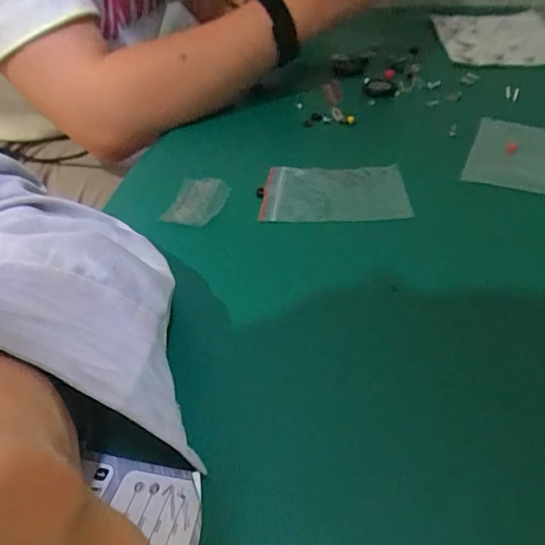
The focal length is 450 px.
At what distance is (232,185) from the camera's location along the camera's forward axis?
0.388 metres

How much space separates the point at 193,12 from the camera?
0.705m

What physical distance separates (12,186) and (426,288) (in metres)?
0.252

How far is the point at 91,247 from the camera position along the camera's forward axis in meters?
0.211

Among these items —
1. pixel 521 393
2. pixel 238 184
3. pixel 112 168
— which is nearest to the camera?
pixel 521 393

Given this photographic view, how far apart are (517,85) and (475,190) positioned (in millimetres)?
248

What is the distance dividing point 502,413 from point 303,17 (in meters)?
0.540

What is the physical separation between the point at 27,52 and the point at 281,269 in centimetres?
31.6

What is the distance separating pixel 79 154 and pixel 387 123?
39.5cm

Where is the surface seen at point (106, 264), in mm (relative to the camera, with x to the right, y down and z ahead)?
(-74, -3, 209)

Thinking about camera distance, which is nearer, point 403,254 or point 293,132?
point 403,254

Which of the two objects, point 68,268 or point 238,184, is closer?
point 68,268

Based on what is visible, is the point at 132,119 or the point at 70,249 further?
the point at 132,119

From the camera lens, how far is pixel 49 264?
0.642 feet

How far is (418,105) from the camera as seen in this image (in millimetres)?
493

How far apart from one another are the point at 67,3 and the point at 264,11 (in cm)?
17.2

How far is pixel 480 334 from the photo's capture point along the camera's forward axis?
0.291 metres

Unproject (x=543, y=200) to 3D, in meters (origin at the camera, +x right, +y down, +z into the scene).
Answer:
(0.214, -0.057, 0.349)

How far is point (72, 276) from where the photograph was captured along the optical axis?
0.641 ft

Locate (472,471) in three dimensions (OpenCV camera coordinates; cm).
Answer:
(14.0, 13.9, 29.6)

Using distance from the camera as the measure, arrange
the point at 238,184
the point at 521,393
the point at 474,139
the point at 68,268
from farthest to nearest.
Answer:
the point at 474,139 → the point at 238,184 → the point at 521,393 → the point at 68,268

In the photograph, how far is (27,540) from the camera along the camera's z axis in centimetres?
6.2

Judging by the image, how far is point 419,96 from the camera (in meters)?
0.500
